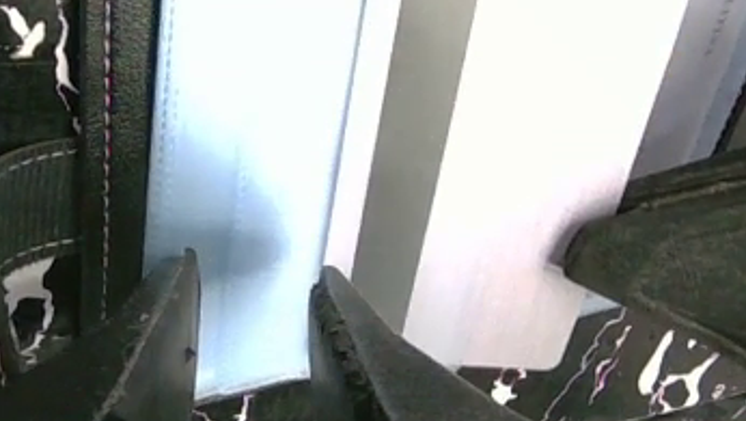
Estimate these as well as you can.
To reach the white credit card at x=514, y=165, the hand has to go right.
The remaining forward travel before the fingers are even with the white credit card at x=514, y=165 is 2.0 centimeters.
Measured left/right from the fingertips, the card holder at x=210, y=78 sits 0.6 centimeters to the left.
